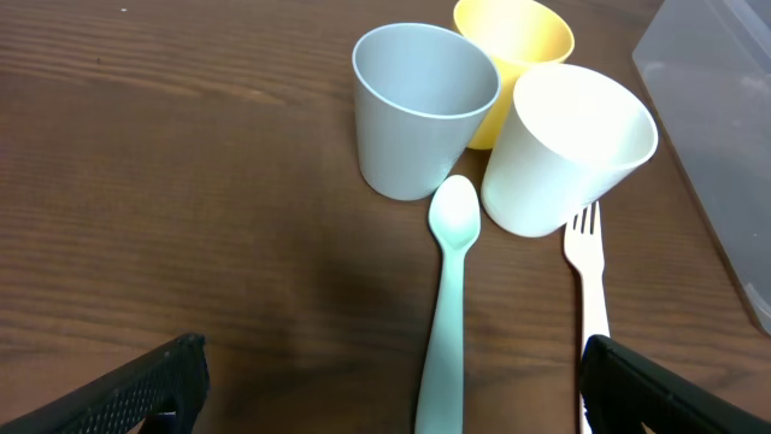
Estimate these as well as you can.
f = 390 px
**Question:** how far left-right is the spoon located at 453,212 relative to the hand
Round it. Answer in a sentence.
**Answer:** Taken left-right from the claw, the spoon located at 453,212 is located 4 cm to the right.

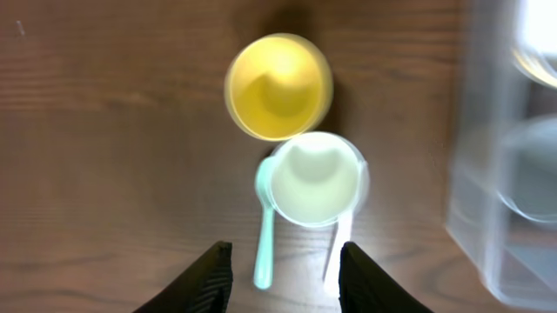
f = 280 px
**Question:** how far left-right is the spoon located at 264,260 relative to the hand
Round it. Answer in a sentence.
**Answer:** Taken left-right from the claw, the spoon located at 264,260 is located 2 cm to the left.

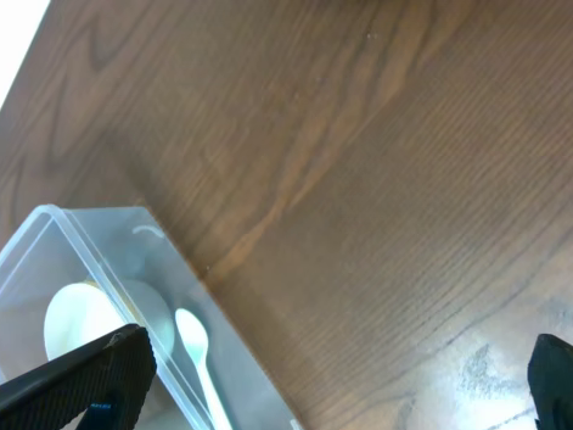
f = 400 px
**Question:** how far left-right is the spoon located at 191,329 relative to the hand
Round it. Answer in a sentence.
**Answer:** Taken left-right from the claw, the spoon located at 191,329 is located 14 cm to the left.

